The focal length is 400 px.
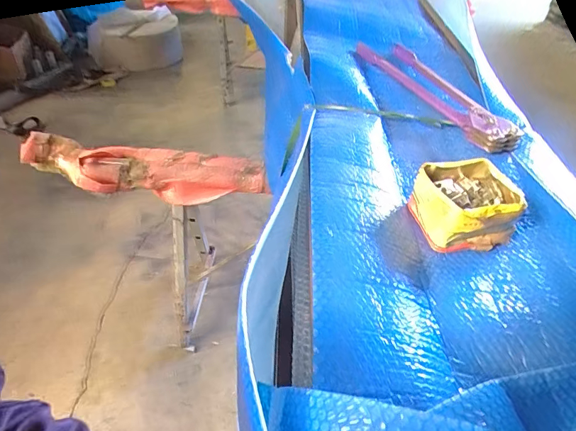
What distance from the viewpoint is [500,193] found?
586 mm

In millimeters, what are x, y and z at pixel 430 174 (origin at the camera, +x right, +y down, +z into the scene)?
(216, -62, 607)

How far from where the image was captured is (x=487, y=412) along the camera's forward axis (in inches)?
14.96

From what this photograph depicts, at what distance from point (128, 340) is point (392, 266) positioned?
44.43 inches

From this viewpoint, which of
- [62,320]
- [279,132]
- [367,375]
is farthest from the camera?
[62,320]

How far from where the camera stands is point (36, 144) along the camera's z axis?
1086 mm

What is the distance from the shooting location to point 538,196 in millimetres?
646

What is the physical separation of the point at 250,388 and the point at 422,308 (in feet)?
0.734

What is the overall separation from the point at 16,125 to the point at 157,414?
1.595m

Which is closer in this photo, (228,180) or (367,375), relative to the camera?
(367,375)

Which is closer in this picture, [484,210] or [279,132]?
[484,210]

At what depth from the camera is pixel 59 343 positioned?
133.8 centimetres

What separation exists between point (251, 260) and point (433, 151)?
18.18 inches

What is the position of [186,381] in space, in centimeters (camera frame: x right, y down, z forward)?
(-32.0, 52.4, 126.8)

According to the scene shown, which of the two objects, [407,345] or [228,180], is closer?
[407,345]

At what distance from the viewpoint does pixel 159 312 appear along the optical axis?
1.408 meters

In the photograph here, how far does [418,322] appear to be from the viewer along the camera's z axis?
45.2 cm

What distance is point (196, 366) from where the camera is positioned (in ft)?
4.251

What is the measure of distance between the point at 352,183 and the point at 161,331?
1.028 meters

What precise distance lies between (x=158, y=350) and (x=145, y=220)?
545mm

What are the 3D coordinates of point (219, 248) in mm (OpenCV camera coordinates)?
(-268, 129, 1569)

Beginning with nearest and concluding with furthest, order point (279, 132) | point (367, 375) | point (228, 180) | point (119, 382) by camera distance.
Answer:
point (367, 375) < point (279, 132) < point (228, 180) < point (119, 382)

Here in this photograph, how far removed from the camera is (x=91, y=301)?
1.400 m
